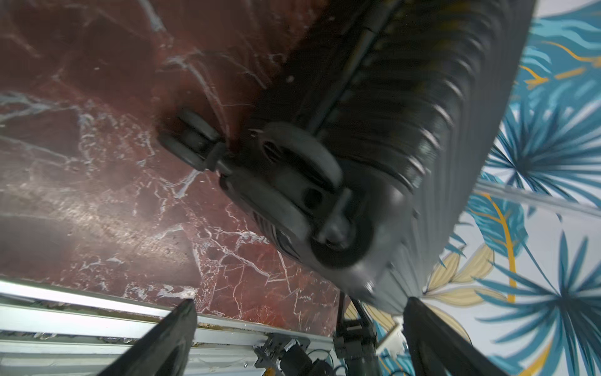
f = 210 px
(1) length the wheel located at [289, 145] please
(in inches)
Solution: 1.9 in
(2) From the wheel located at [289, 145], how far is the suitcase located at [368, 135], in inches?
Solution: 2.8 in
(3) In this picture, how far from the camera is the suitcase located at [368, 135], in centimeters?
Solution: 14.9 cm
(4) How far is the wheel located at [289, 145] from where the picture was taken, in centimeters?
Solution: 10.5 cm
